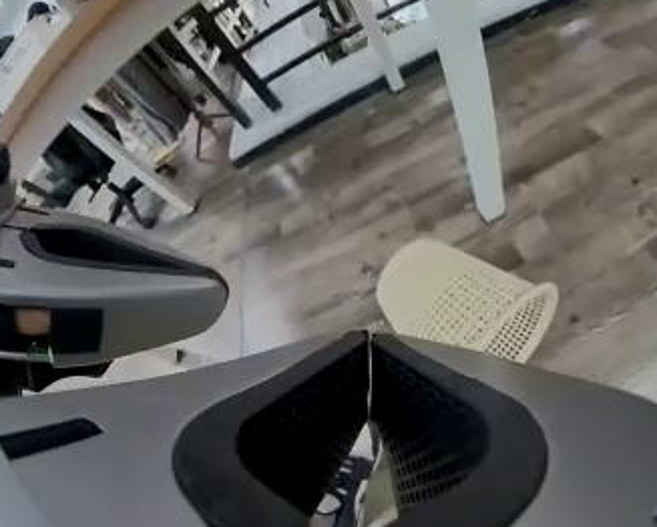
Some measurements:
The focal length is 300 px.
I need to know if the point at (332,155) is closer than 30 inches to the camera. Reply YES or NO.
NO

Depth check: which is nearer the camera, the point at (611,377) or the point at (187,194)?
the point at (611,377)

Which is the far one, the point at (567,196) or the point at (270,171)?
the point at (270,171)

